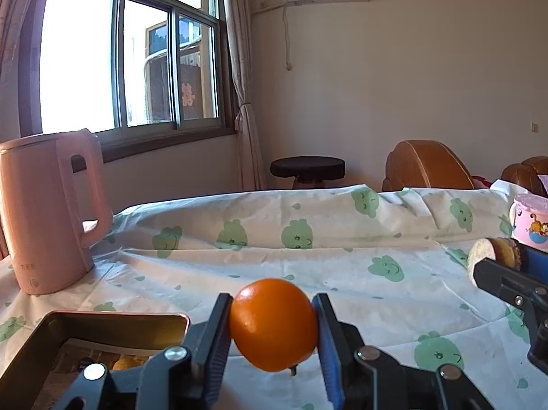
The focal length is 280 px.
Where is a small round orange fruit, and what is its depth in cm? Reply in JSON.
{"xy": [274, 322], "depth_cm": 9.5}
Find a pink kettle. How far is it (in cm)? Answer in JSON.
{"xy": [48, 241], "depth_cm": 28.0}
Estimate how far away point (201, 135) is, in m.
1.837
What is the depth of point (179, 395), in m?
0.063
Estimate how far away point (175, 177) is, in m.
1.625
